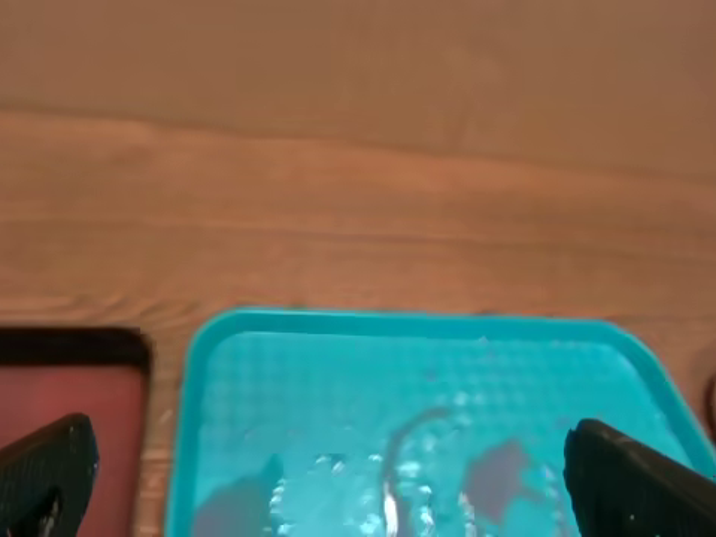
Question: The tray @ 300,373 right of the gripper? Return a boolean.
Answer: false

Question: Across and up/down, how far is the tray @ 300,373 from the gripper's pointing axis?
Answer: Shift 2.6 centimeters left and 16.7 centimeters down.

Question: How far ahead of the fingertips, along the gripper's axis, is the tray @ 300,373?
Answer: Looks like 23.4 centimeters.

